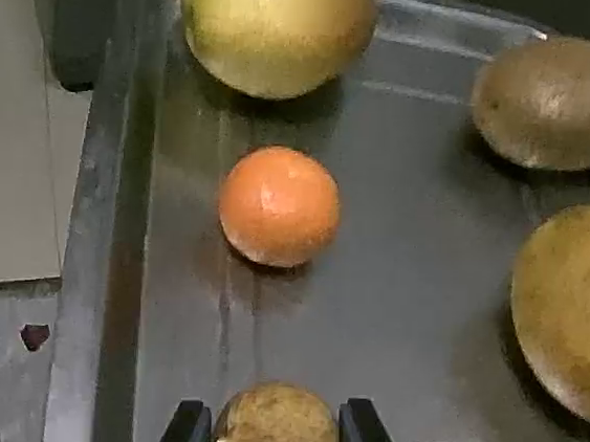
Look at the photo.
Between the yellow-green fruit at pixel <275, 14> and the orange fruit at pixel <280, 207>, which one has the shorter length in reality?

the orange fruit

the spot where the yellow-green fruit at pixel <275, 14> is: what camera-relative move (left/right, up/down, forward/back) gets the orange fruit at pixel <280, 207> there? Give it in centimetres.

left 0.2cm; up 6.2cm; forward 2.7cm

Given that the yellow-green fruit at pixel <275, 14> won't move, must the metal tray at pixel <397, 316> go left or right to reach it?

left

